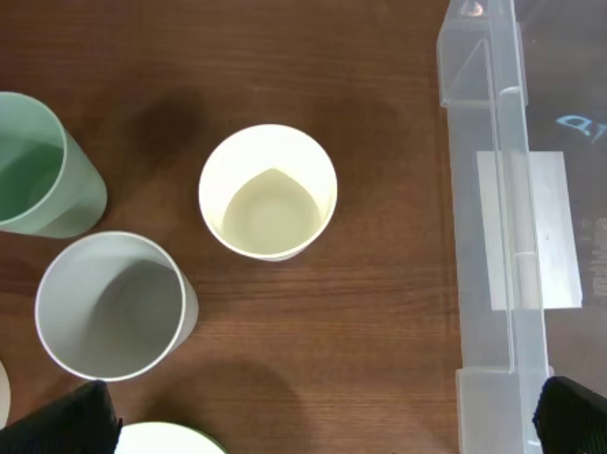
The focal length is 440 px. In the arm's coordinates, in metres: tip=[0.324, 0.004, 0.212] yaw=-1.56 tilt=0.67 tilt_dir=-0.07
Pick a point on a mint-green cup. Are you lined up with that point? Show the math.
Mint-green cup: pixel (10, 179)
Where the gripper would land if lowered vertically: (307, 360)
Gap right in the image ≈ -0.203 m
Gap up in the image ≈ 0.117 m
Image right, in the arm's axes = (cos(yaw), sin(yaw)) = (cos(-1.56), sin(-1.56)) = (0.011, -1.000)
Image up, in the arm's axes = (-sin(yaw), cos(yaw)) = (1.000, 0.011)
Move = gap right * image right + gap up * image up = -0.203 * (0.011, -1.000) + 0.117 * (1.000, 0.011) = (0.115, 0.204) m
New position = tip + move = (0.324, 0.004) + (0.115, 0.204) = (0.439, 0.208) m
Length of the move = sqrt(0.115^2 + 0.204^2) = 0.234 m
Lined up (within 0.02 m)? 0.234 >= 0.02, so no
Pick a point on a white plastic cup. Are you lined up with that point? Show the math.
White plastic cup: pixel (268, 179)
Where the gripper would land if lowered vertically: (307, 360)
Gap right in the image ≈ -0.031 m
Gap up in the image ≈ 0.125 m
Image right, in the arm's axes = (cos(yaw), sin(yaw)) = (cos(-1.56), sin(-1.56)) = (0.011, -1.000)
Image up, in the arm's axes = (-sin(yaw), cos(yaw)) = (1.000, 0.011)
Move = gap right * image right + gap up * image up = -0.031 * (0.011, -1.000) + 0.125 * (1.000, 0.011) = (0.125, 0.032) m
New position = tip + move = (0.324, 0.004) + (0.125, 0.032) = (0.449, 0.036) m
Length of the move = sqrt(0.125^2 + 0.032^2) = 0.129 m
Lined up (within 0.02 m)? 0.129 >= 0.02, so no
